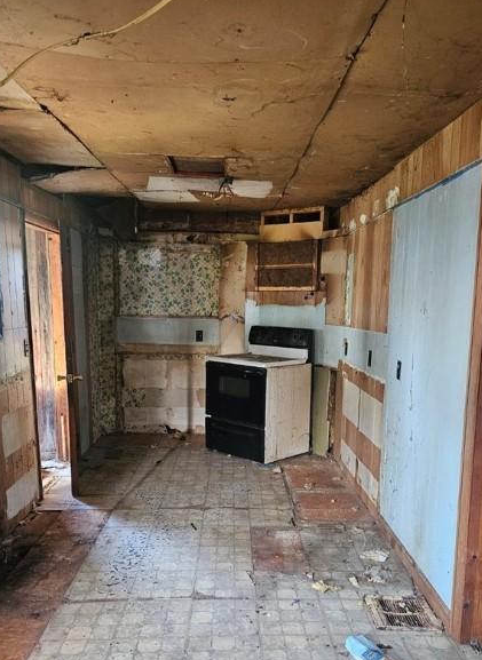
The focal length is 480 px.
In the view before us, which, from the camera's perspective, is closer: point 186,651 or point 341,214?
point 186,651

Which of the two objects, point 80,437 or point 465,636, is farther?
point 80,437

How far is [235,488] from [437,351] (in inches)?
80.8

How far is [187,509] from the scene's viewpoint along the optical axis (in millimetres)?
3262

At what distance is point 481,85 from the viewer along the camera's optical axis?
72.3 inches

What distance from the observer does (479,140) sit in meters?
1.96

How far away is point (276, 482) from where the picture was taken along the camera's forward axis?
3.81 m

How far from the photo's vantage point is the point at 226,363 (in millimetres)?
4437

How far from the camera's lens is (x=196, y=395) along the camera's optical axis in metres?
5.26

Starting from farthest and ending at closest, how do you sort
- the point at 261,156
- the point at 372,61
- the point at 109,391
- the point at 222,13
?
the point at 109,391 → the point at 261,156 → the point at 372,61 → the point at 222,13

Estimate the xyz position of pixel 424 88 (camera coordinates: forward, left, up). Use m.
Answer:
(1.88, -0.70, 0.91)

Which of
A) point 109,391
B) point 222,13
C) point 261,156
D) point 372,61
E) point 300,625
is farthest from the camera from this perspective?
point 109,391

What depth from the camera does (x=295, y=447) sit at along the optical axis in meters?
4.42

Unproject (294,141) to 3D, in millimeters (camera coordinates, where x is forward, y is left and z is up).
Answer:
(2569, -283, 975)

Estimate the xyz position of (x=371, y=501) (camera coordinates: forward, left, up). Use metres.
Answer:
(3.20, -0.91, -1.20)

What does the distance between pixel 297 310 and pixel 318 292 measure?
1.09ft

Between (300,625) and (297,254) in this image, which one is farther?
(297,254)

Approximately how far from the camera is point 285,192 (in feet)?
12.8

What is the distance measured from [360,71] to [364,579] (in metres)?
2.34

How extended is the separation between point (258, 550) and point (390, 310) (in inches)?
65.8

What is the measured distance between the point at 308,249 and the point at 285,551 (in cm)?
283

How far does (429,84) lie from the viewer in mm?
1842

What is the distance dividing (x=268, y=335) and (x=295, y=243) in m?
0.95
